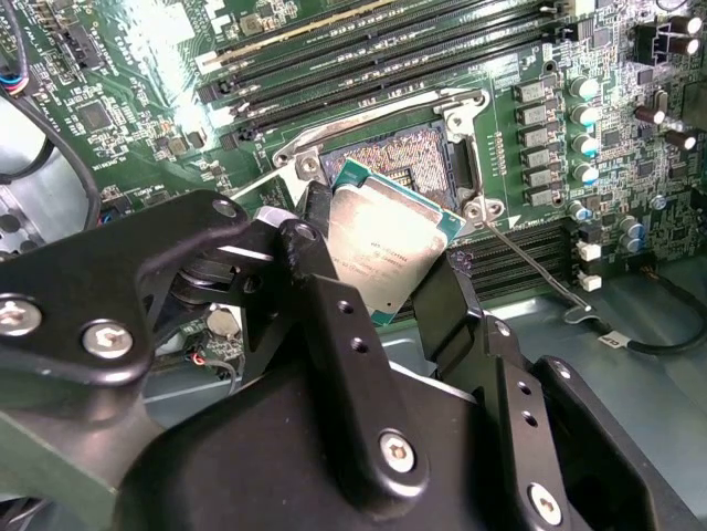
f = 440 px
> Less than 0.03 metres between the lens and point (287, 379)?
no
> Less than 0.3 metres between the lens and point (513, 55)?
yes
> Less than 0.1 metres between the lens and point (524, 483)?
yes
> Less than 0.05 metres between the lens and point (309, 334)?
no
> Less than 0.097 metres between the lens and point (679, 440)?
no
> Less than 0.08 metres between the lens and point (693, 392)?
no
